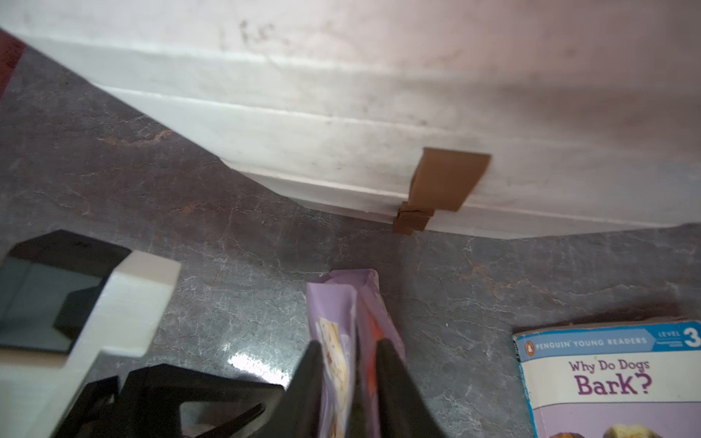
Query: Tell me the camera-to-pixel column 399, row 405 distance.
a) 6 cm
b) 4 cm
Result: a
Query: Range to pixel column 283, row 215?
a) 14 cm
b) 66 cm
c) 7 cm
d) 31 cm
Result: d
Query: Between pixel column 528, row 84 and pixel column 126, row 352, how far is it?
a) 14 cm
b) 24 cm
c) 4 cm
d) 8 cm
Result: a
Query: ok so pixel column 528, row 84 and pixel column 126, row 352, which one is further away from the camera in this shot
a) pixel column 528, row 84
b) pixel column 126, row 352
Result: b
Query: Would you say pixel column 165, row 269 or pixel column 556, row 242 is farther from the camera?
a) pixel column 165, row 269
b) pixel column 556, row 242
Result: b
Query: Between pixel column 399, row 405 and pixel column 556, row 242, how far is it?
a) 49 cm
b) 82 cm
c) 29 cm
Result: c
